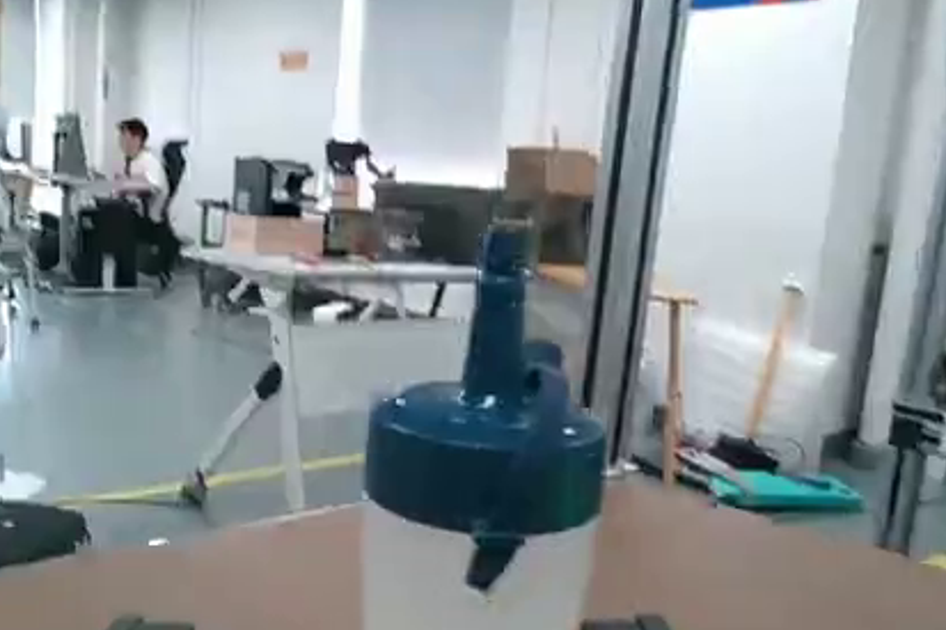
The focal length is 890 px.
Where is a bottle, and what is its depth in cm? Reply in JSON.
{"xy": [484, 468], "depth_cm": 17.3}
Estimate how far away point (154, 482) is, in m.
2.78
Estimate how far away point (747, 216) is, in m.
3.53
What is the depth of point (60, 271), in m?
5.97
